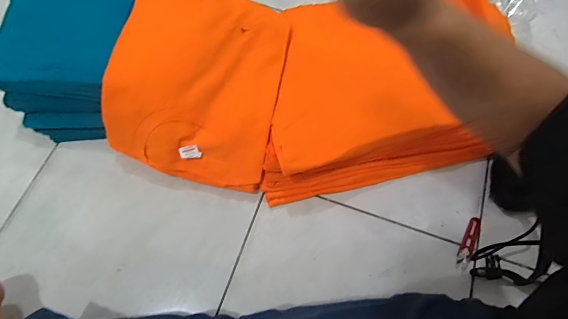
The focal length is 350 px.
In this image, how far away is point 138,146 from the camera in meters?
0.595

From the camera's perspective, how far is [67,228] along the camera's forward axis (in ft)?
1.998

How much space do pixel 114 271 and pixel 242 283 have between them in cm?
21.0

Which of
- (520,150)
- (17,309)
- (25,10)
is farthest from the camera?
(25,10)

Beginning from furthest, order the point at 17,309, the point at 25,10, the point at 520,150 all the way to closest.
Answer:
1. the point at 25,10
2. the point at 17,309
3. the point at 520,150

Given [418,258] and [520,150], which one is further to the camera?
[418,258]

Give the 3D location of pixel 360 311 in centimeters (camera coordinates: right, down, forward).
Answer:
(10.0, 19.9, 44.9)

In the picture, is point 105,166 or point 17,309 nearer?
point 17,309

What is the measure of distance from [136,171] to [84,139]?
118mm

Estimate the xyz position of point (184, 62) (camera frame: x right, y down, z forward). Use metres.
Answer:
(-0.164, -0.161, 0.583)

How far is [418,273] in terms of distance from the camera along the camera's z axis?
1.933ft

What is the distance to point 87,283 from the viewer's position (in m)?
0.567

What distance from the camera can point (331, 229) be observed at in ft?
2.035

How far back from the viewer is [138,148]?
0.597m

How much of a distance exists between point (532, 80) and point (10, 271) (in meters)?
0.753

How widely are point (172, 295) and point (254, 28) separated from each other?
0.467 m

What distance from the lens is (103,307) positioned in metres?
0.557

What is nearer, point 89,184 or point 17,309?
point 17,309

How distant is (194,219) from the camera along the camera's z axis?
2.025ft

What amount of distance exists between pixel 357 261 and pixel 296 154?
218 mm

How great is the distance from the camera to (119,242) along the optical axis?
596 millimetres

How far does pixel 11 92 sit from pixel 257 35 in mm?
433

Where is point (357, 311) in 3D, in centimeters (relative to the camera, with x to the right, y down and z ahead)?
(9.7, 20.0, 45.1)
